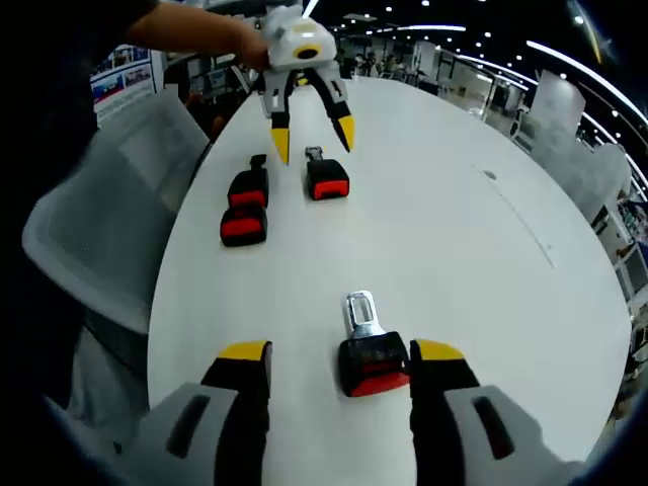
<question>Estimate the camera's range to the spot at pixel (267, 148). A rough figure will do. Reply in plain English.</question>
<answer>Looking through the camera, the spot at pixel (267, 148) is about 37cm away.</answer>
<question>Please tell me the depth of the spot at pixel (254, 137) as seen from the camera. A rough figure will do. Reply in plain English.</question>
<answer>The distance from the camera to the spot at pixel (254, 137) is 41cm.</answer>
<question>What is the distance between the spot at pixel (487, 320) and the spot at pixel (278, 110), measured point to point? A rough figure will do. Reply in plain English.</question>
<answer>As the crow flies, the spot at pixel (487, 320) to the spot at pixel (278, 110) is 33cm.</answer>
